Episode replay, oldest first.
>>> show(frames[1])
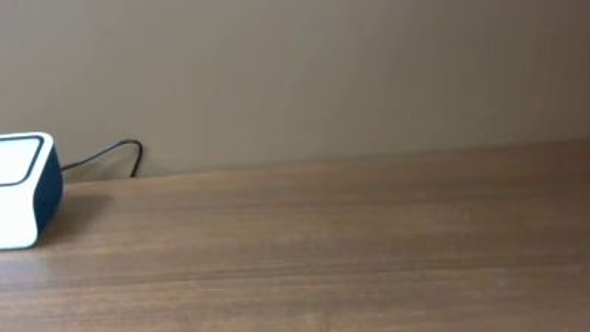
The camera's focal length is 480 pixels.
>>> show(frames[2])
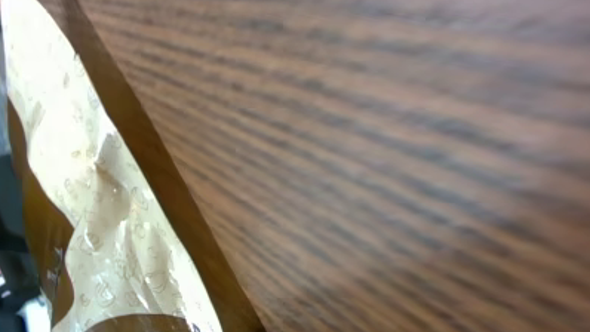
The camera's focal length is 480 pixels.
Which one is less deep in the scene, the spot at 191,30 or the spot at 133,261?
the spot at 191,30
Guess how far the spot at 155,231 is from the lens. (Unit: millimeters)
about 103 millimetres
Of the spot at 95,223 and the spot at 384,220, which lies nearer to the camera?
the spot at 384,220
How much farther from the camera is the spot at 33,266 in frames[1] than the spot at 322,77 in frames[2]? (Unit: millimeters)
386 millimetres
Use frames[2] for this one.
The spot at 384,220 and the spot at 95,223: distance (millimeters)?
about 83 millimetres
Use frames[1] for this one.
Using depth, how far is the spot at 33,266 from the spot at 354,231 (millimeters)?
about 316 millimetres
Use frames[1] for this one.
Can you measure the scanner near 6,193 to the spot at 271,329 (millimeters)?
about 301 millimetres
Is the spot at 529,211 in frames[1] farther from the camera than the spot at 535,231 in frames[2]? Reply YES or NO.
YES
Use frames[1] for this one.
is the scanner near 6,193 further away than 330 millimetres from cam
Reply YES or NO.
YES
